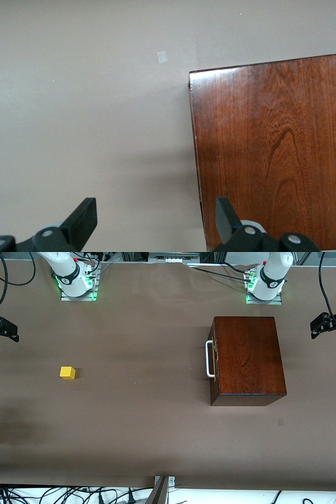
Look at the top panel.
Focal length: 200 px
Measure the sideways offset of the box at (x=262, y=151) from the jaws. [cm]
Best guess: 16.9cm right.

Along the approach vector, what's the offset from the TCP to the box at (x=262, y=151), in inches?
Close to 7.3in.

